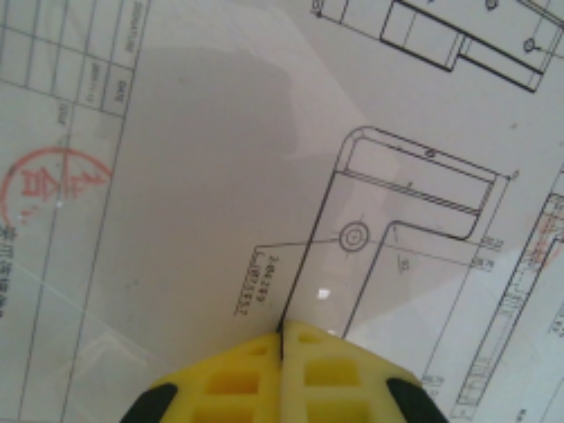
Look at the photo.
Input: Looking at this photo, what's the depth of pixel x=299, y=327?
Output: Close to 8.0 cm.
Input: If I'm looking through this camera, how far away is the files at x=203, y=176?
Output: Looks like 7.4 cm.
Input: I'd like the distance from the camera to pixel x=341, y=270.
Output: Approximately 8.7 cm.
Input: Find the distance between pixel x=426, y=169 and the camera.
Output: About 8.5 cm from the camera.
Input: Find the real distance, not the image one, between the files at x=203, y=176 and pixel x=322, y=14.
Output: Around 4.2 cm, point to point.
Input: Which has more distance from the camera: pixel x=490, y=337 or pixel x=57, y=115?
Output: Pixel x=490, y=337, it's more distant.
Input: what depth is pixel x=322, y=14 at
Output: I'd estimate 7.0 cm.
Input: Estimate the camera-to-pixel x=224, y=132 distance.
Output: It's 7.3 cm away.
